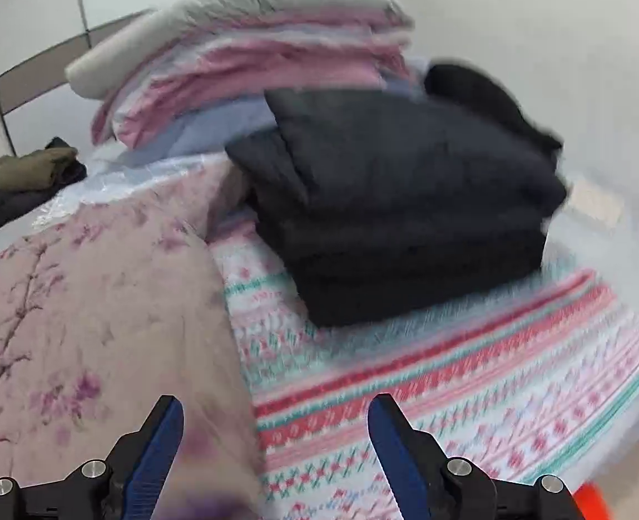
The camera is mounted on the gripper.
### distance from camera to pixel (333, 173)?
Somewhere near 22.2 cm.

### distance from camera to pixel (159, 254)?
Somewhere near 31.8 cm.

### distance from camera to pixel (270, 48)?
Somewhere near 73.9 cm.

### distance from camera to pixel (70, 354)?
Somewhere near 21.9 cm.

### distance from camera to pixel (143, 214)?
Somewhere near 39.6 cm.

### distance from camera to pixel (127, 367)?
Somewhere near 21.0 cm.

